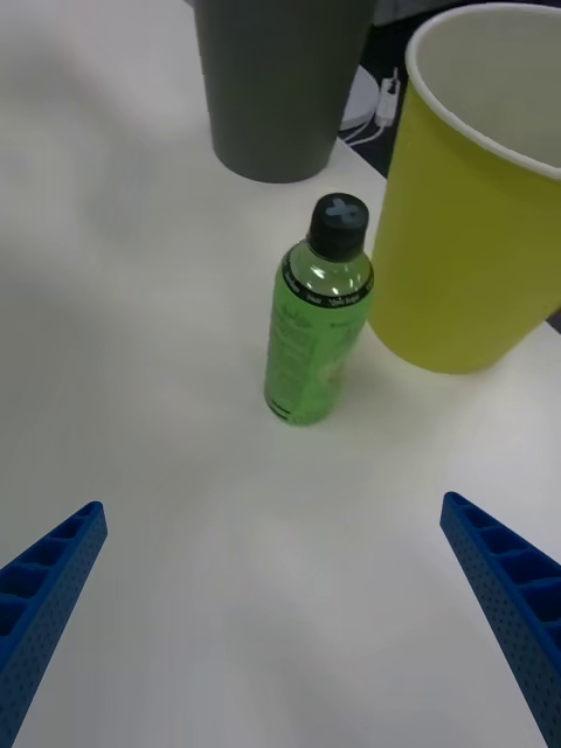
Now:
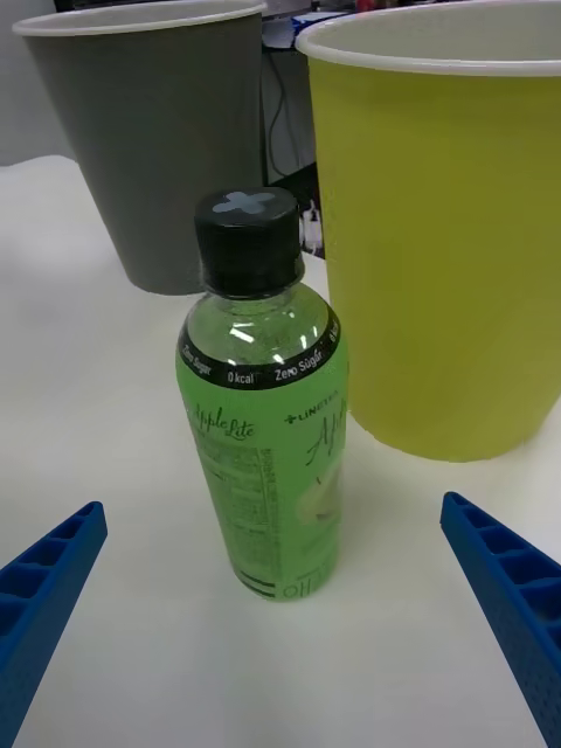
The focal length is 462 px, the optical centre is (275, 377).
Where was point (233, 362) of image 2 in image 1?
[310, 288]
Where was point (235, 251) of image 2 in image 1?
[330, 237]
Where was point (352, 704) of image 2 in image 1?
[318, 485]
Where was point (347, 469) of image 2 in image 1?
[353, 356]
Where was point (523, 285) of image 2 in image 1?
[497, 275]
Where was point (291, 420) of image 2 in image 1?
[332, 325]
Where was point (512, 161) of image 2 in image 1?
[507, 206]
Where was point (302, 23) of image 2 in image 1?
out of view
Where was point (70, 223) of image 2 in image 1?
[166, 73]
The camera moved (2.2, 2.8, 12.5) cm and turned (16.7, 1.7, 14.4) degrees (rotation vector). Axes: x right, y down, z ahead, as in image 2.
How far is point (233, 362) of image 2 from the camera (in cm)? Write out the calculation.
Match in image 1: (310, 288)
Lens distortion: small
Corrected for the turn = (310, 288) rotated by (-16.7, -1.7, -14.4) degrees = (290, 418)
Shift in x = 290 - 233 = 57 px
Pixels from centre = 290 - 275 = 15 px
Depth = (focal length * move right - pixels from centre * move ahead) / shift = (462 * 2.2 - 15 * 12.5) / 57 = (1016.4 - 187.5) / 57 = 828.9 / 57 = 14.5 cm
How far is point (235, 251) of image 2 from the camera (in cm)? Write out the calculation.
Match in image 1: (330, 237)
Lens distortion: small
Corrected for the turn = (330, 237) rotated by (-16.7, -1.7, -14.4) degrees = (296, 368)
Shift in y = 368 - 251 = 117 px
Pixels from centre = 368 - 377 = -9 px
Depth = (focal length * move down - pixels from centre * move ahead) / shift = (462 * 2.8 - (-9) * 12.5) / 117 = (1293.6 - (-112.5)) / 117 = 1406.1 / 117 = 12.0 cm
